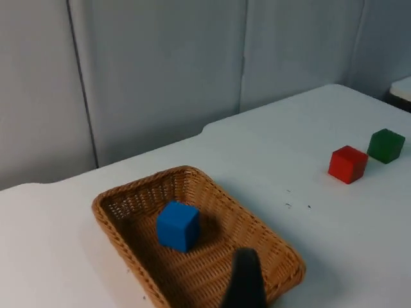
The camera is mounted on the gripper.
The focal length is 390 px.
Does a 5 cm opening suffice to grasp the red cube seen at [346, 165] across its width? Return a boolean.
false

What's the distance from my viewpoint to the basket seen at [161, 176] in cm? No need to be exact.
~67 cm

